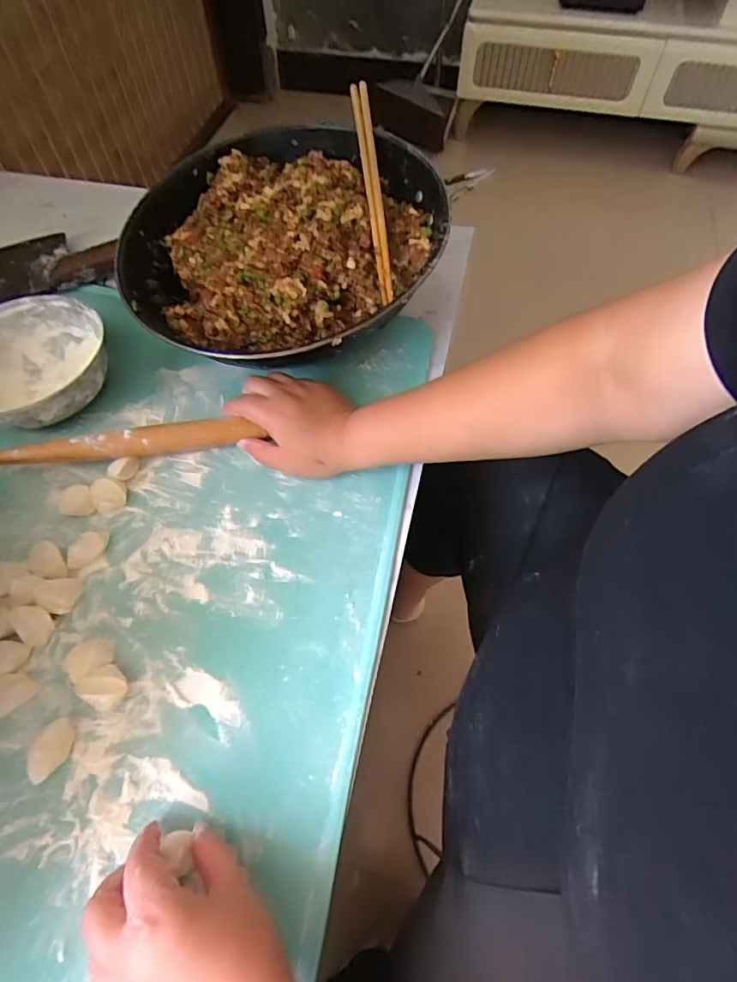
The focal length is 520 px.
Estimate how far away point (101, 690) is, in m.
0.354
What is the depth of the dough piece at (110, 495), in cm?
43.8
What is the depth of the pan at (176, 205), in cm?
53.3
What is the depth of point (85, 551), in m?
0.411
